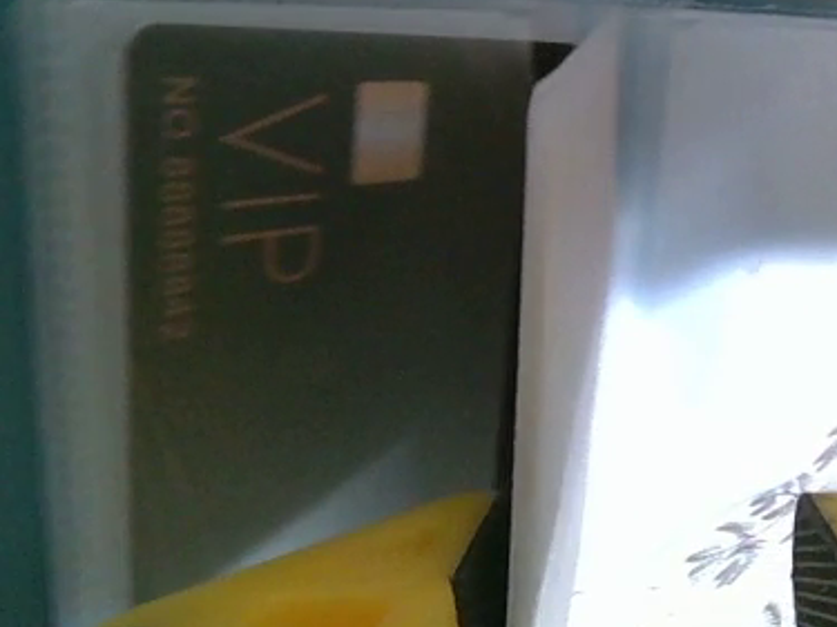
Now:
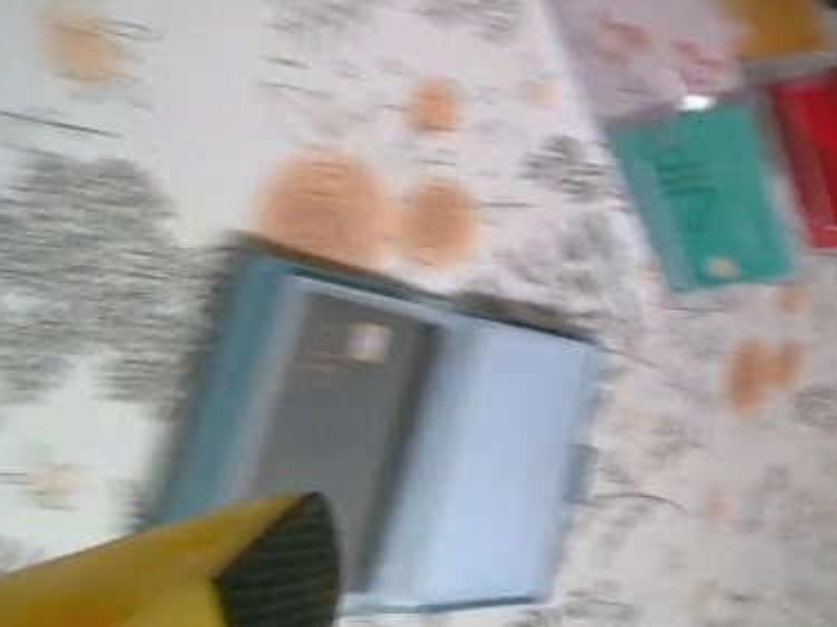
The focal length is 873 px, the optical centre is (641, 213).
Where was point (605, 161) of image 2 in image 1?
out of view
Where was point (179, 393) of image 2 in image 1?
out of view
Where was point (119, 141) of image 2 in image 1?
out of view
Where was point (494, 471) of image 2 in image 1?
[728, 303]
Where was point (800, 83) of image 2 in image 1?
out of view
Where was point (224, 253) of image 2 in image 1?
out of view
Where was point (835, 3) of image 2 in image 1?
out of view
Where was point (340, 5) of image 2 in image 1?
out of view
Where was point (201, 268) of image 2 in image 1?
out of view
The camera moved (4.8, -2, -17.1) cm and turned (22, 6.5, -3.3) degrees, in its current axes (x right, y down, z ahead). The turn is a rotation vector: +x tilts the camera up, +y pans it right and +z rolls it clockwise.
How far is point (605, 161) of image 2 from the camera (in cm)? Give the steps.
Match in image 1: out of view, so can't triangulate
Estimated depth ≈ 35.4 cm
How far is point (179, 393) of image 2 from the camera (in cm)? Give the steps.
Match in image 1: out of view, so can't triangulate
Estimated depth ≈ 22.9 cm
